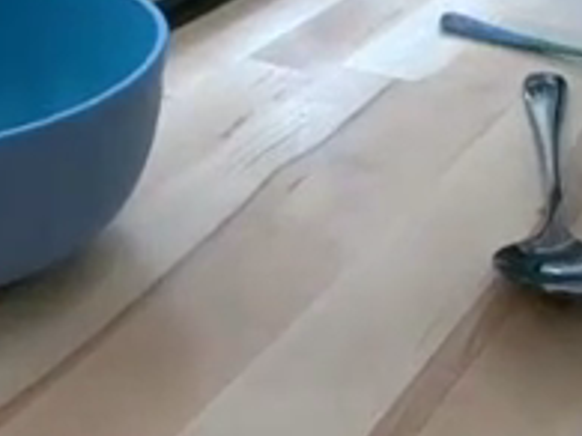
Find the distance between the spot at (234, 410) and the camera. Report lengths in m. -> 0.267
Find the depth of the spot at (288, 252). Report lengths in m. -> 0.335
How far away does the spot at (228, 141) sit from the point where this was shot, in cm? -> 40.7
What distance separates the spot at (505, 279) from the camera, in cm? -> 31.4
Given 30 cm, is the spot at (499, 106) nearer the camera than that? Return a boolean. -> False
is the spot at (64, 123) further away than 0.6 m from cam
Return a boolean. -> False
